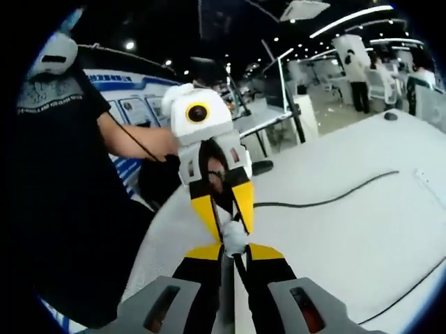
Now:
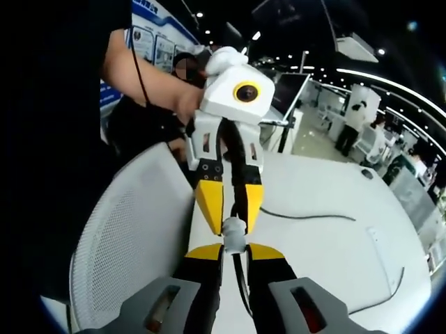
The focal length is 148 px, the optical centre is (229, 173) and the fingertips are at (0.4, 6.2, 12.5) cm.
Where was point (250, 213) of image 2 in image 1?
[244, 213]
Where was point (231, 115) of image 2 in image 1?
[202, 136]
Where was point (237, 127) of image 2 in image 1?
[216, 142]
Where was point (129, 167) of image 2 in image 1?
[160, 213]
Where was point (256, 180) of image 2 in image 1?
[242, 180]
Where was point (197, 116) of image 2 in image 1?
[179, 152]
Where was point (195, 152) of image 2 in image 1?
[184, 180]
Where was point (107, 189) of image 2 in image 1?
[146, 236]
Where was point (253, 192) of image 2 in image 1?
[240, 192]
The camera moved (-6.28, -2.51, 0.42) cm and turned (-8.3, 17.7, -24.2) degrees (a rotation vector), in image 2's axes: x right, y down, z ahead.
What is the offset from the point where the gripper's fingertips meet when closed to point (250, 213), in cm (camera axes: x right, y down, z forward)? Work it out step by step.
Same point in image 1: (244, 213)
Lens distortion: small
Corrected for the turn = (244, 213) rotated by (8.3, -17.7, 24.2) degrees = (186, 185)
Parallax in x = 186 - 250 = -64 px
Pixels from centre = 186 - 229 = -43 px
Depth = (focal length * move right - pixels from centre * move ahead) / parallax = (148 * (-6.28) - (-43) * 0.42) / (-64) = (-929.44 - (-18.06)) / (-64) = -911.38 / (-64) = 14.2 cm
Right of the camera = (x - centre x) * depth / focal length = (250 - 229) * 14.2 / 148 = 2.0 cm
Down from the camera = (y - centre y) * depth / focal length = (213 - 173) * 14.2 / 148 = 3.8 cm
From the fingertips = (right, down, depth) - fingertips = (2.0, 3.8, 14.2) - (0.4, 6.2, 12.5) = (1.6, -2.4, 1.7) cm
Between the fingers? no
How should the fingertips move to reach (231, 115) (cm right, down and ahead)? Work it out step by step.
Same point in image 1: (202, 136)
Lens distortion: small
Corrected for the turn = (202, 136) rotated by (8.3, -17.7, 24.2) degrees = (175, 88)
Parallax in x = 175 - 231 = -56 px
Pixels from centre = 175 - 229 = -54 px
Depth = (focal length * move right - pixels from centre * move ahead) / parallax = (148 * (-6.28) - (-54) * 0.42) / (-56) = (-929.44 - (-22.68)) / (-56) = -906.76 / (-56) = 16.2 cm
Right of the camera ~ 0.3 cm
Down from the camera ~ -6.8 cm
From the fingertips = (right, down, depth) - fingertips = (0.3, -6.8, 16.2) - (0.4, 6.2, 12.5) = (-0.1, -13.0, 3.7) cm
Between the fingers? no
